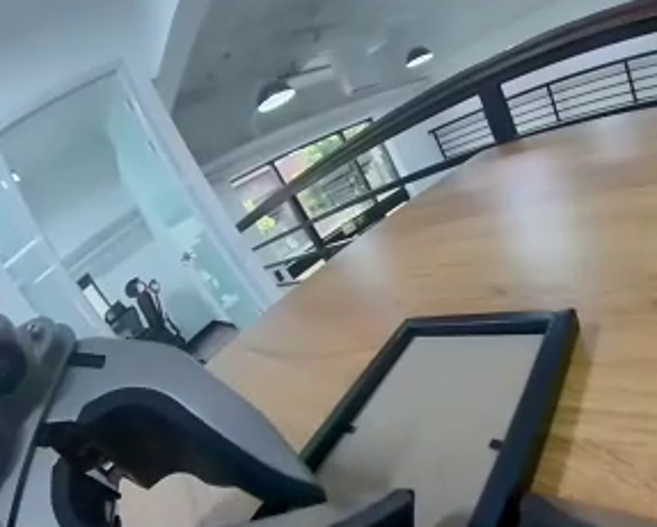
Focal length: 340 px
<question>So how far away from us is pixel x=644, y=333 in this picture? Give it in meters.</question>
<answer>0.105</answer>
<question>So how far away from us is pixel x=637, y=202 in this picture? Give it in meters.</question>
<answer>0.202</answer>
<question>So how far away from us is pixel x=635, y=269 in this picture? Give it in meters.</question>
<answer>0.142</answer>
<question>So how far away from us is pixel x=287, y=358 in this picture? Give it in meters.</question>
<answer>0.321</answer>
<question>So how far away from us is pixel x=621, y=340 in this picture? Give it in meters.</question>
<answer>0.110</answer>
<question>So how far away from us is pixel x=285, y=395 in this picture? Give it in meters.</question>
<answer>0.261</answer>
